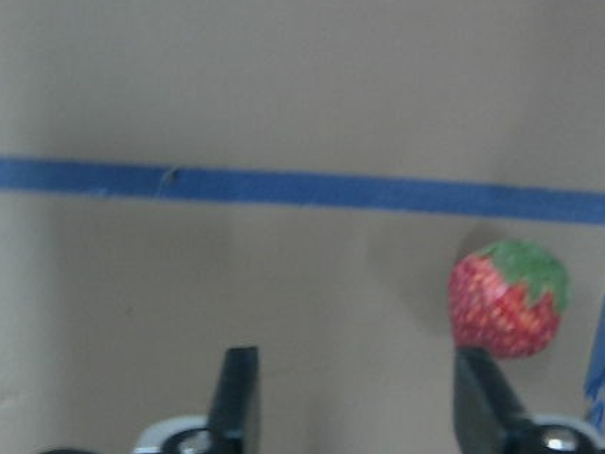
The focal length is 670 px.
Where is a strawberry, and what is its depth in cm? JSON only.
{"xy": [507, 288], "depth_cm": 18.2}
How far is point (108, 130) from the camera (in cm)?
19.0
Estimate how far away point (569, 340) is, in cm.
21.0
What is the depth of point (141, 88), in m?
0.19
